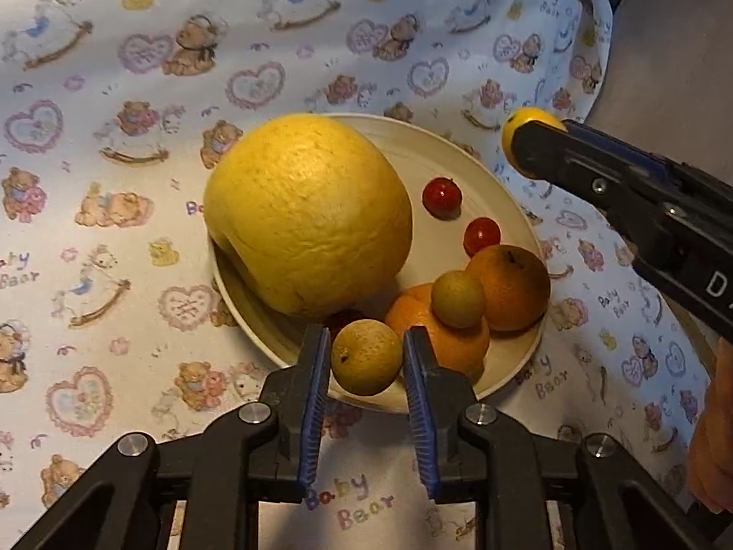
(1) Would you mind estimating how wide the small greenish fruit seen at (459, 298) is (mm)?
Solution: 22 mm.
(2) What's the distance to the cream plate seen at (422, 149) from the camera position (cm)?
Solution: 27.8 cm.
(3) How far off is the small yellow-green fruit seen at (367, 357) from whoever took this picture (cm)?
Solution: 10.9 cm.
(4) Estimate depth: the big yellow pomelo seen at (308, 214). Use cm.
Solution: 13.6 cm.
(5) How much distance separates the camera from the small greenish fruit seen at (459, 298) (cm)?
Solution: 15.5 cm.
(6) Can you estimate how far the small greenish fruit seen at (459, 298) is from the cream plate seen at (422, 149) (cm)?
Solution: 14.9 cm.
